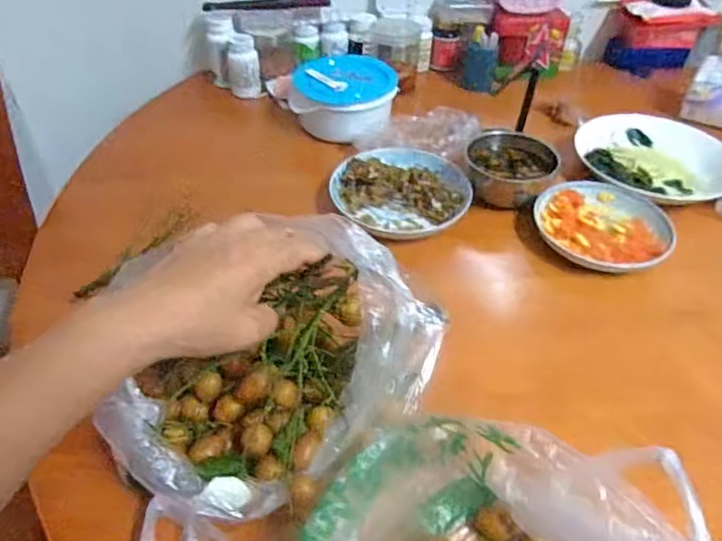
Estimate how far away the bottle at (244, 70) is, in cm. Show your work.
Opposite edges: (238, 32), (246, 99)
True size ≈ 11.5 cm
Size in the image = √((246 − 238)² + (99 − 32)²) = 67 px
Focal length ≈ 530 px
Depth = focal length × true size / size in the image = 530 × 11.5 / 67 = 91.0 cm
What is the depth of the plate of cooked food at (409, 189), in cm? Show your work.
Opposite edges: (328, 194), (472, 194)
True size ≈ 18.6 cm
Size in the image = 472 − 328 = 144 px
Depth = focal length × true size / size in the image = 530 × 18.6 / 144 = 68.5 cm
